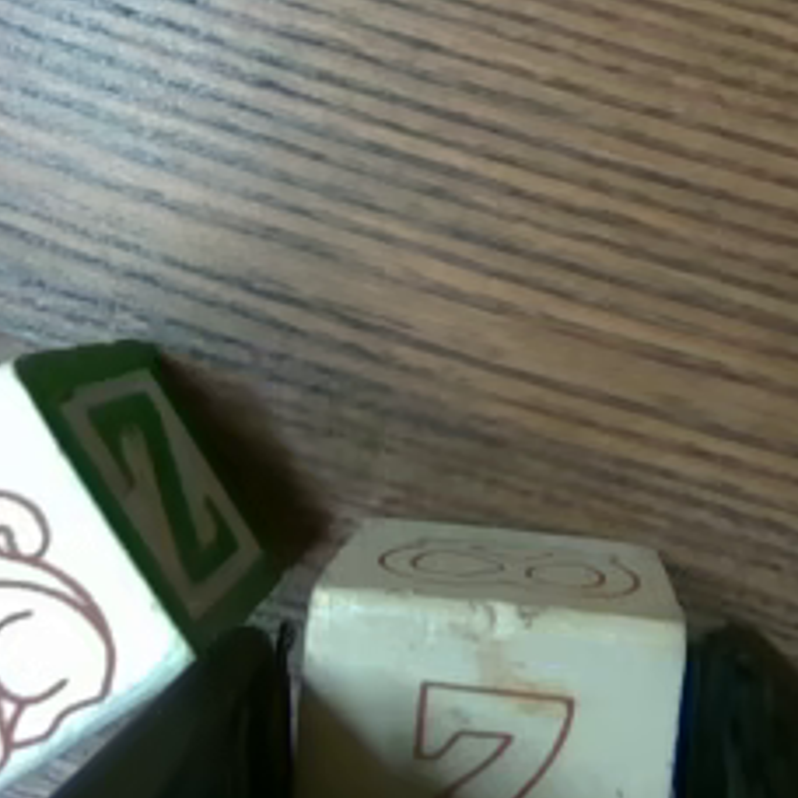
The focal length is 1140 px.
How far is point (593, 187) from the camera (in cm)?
11.8
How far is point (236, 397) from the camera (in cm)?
12.1
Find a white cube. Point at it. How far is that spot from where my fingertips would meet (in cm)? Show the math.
Where the fingertips would meet: pixel (488, 689), depth ≈ 9.5 cm
White cube: pixel (491, 645), depth ≈ 8.3 cm
Forward = object depth - fingertip depth = 8.3 - 9.5 = -1.2 cm
Right of the fingertips ≈ 0.0 cm
Down from the fingertips ≈ -0.8 cm
Distance = √(forward² + right² + down²) = √((-1.2)² + 0.0² + (-0.8)²) = 1.4 cm
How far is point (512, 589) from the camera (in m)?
0.090
